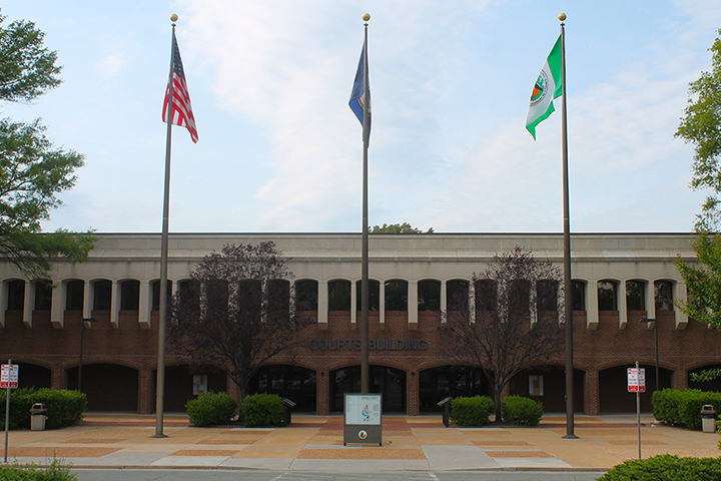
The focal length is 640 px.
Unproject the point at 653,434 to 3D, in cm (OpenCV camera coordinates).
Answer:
(1024, 677, 2253)

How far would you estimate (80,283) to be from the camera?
3256 centimetres

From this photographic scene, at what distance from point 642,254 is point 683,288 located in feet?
7.95

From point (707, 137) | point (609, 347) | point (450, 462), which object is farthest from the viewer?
point (609, 347)

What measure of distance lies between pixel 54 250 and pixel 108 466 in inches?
561

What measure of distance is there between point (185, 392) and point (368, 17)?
21.3 meters

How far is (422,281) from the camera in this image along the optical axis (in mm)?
31406

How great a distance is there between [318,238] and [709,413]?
18.1 m

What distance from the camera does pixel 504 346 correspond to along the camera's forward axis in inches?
975

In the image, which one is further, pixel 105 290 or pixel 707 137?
pixel 105 290

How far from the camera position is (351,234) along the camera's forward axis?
104ft

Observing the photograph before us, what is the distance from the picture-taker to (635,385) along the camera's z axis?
55.3 feet

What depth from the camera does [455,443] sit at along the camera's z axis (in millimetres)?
19750

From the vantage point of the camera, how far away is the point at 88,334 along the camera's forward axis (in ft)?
103

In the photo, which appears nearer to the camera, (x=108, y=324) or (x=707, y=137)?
(x=707, y=137)

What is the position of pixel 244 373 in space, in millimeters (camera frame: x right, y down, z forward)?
(-4683, 5373, 26094)

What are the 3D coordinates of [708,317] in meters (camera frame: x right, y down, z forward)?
(11.69, 2.57, 21.64)

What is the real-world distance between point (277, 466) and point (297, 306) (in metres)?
11.3

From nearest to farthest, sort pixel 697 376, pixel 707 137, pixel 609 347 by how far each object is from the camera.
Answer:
1. pixel 697 376
2. pixel 707 137
3. pixel 609 347

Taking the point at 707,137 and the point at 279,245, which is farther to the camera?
the point at 279,245

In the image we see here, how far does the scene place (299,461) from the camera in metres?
16.3

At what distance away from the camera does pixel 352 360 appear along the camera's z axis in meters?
30.9

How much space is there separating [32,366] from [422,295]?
20068mm
